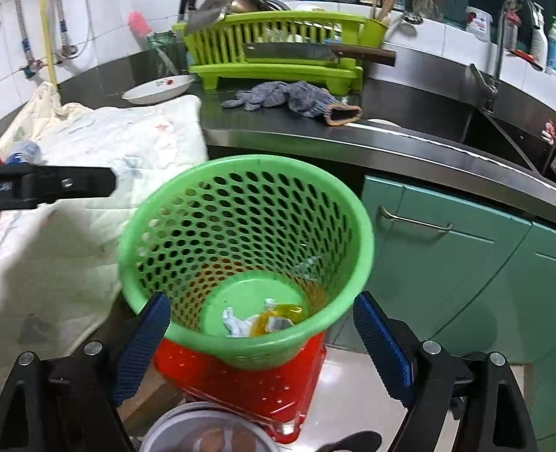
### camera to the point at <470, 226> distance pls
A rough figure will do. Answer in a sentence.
The point at <470, 226> has a depth from the camera of 35 cm.

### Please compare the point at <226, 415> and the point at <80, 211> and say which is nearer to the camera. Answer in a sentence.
For the point at <226, 415> versus the point at <80, 211>, closer to the camera is the point at <80, 211>.

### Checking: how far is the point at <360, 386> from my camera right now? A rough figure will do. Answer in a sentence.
Looking through the camera, the point at <360, 386> is about 75 cm away.

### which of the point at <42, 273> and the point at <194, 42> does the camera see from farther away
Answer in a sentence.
Out of the point at <42, 273> and the point at <194, 42>, the one further from the camera is the point at <194, 42>.

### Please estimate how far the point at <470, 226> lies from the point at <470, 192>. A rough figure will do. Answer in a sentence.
distance from the point at <470, 226> to the point at <470, 192> is roughly 6 cm

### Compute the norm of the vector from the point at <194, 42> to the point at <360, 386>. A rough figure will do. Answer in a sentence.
The point at <360, 386> lies at a distance from the point at <194, 42> of about 112 cm.

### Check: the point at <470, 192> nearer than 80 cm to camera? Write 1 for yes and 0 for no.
1

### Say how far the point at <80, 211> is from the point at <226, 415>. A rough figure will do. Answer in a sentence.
The vector from the point at <80, 211> to the point at <226, 415> has a length of 51 cm.

